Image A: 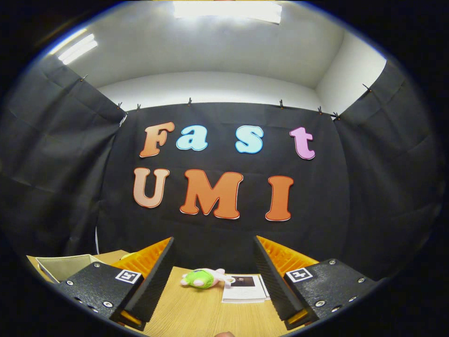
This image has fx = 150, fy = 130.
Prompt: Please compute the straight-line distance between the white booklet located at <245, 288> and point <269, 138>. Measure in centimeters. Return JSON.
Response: {"answer_cm": 99.8}

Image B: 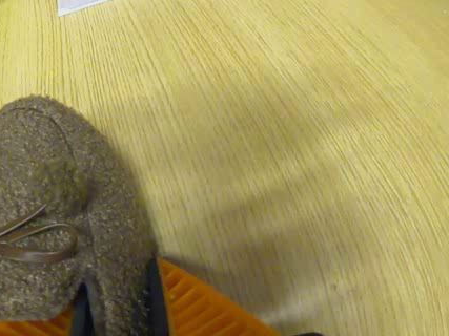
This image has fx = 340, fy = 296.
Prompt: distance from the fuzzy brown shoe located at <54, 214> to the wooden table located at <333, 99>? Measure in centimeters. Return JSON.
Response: {"answer_cm": 18.2}

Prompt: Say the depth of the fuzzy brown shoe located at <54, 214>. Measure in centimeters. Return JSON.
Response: {"answer_cm": 11.9}

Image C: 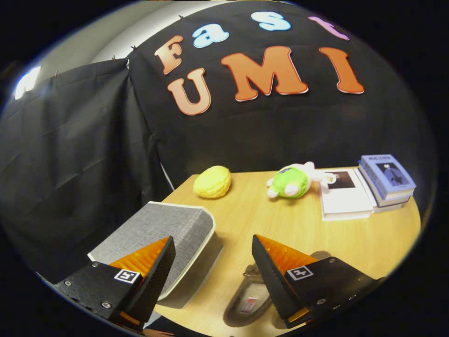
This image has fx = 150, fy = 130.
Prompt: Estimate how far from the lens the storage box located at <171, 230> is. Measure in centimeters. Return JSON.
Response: {"answer_cm": 24.9}

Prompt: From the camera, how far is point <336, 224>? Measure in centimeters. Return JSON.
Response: {"answer_cm": 31.0}

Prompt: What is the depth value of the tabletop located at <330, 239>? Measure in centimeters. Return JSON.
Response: {"answer_cm": 27.6}

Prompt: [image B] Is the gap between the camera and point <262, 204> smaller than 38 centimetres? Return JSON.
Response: {"answer": true}

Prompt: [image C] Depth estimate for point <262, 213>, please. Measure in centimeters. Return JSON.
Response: {"answer_cm": 46.0}

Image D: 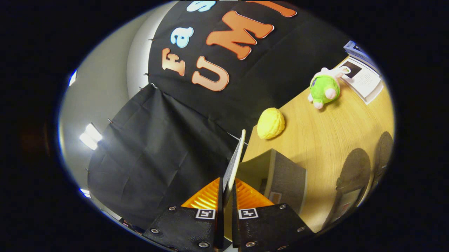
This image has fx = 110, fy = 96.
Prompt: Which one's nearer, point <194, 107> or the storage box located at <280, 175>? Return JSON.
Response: {"answer": "storage box located at <280, 175>"}

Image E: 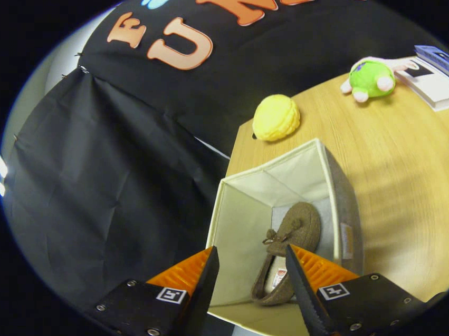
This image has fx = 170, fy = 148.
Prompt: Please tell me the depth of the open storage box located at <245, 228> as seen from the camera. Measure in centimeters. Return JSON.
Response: {"answer_cm": 27.5}

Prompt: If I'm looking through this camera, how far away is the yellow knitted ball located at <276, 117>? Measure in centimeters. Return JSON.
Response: {"answer_cm": 42.2}

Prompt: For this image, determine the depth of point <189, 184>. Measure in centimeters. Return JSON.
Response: {"answer_cm": 91.5}

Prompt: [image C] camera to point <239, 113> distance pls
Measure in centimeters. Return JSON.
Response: {"answer_cm": 71.1}

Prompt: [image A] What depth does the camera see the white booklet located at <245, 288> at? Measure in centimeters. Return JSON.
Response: {"answer_cm": 42.2}

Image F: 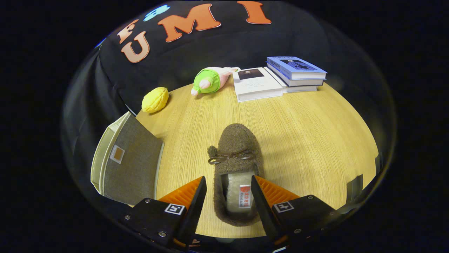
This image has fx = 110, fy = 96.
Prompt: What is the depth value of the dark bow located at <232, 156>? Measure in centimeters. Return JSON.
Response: {"answer_cm": 17.6}

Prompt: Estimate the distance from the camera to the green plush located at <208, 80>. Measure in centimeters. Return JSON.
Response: {"answer_cm": 37.3}

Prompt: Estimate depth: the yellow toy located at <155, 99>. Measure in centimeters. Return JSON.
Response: {"answer_cm": 46.3}

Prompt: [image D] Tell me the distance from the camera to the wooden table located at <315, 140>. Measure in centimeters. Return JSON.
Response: {"answer_cm": 29.5}

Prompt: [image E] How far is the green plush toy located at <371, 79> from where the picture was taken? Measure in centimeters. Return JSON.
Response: {"answer_cm": 21.5}

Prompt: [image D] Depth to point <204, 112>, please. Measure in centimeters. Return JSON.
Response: {"answer_cm": 107.2}

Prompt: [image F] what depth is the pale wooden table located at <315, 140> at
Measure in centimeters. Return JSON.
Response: {"answer_cm": 21.9}

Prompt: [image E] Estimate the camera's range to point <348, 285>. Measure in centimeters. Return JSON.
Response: {"answer_cm": 5.2}

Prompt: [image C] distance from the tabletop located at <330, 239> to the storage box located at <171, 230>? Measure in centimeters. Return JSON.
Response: {"answer_cm": 37.6}

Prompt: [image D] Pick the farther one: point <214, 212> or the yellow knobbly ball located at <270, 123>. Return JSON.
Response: {"answer": "yellow knobbly ball located at <270, 123>"}

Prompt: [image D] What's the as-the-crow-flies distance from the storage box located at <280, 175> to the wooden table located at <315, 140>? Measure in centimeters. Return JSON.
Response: {"answer_cm": 21.4}

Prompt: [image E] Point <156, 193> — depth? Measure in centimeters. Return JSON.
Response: {"answer_cm": 78.7}

